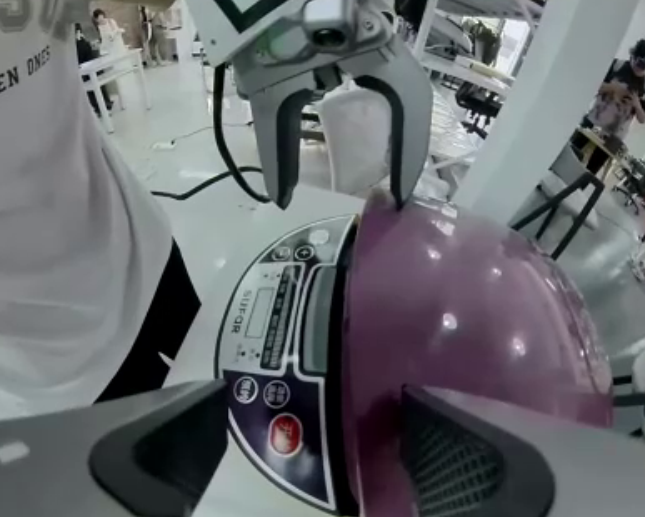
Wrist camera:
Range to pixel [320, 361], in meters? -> 0.144 m
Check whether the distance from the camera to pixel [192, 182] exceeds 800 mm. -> yep
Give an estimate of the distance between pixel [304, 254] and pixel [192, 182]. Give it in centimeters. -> 191.4 cm
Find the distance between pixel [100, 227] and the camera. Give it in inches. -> 8.6 in
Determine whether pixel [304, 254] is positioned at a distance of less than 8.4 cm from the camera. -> nope
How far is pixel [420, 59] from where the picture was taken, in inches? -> 33.7 in
